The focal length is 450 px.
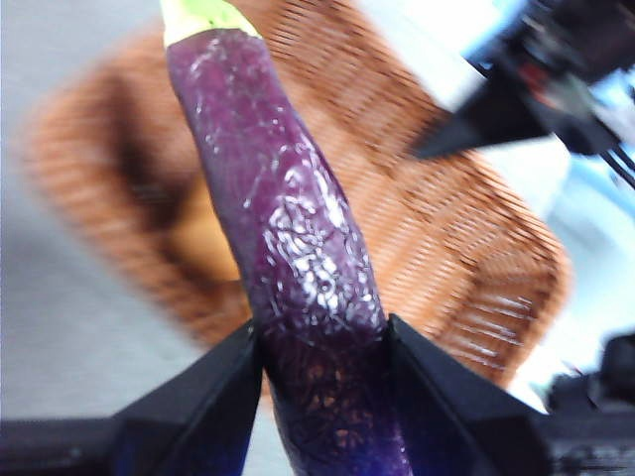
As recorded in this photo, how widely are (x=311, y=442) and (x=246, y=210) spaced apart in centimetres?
6.4

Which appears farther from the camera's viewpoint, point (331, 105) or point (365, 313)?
point (331, 105)

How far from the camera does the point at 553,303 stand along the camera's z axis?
336 millimetres

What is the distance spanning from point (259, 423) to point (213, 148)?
348 mm

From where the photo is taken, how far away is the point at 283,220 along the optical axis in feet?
0.37

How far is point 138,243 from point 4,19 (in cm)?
41.5

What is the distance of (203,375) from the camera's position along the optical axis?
0.10 meters

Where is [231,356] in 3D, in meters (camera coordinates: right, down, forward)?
(-0.022, 0.028, 0.106)

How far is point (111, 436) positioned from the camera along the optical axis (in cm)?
6.3

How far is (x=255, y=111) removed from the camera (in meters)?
0.12

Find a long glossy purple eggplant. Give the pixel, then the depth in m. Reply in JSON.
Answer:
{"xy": [288, 228], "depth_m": 0.114}

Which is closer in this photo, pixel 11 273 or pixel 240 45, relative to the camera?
pixel 240 45

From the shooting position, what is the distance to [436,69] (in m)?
0.65

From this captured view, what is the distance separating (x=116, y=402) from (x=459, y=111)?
349mm

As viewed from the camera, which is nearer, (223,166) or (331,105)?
(223,166)

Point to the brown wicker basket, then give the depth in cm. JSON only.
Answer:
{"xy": [446, 228], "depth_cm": 37.4}

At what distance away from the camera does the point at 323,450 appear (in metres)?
0.12

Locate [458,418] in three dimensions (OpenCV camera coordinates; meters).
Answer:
(0.025, 0.033, 0.083)

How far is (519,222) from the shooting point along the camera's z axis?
1.124 feet
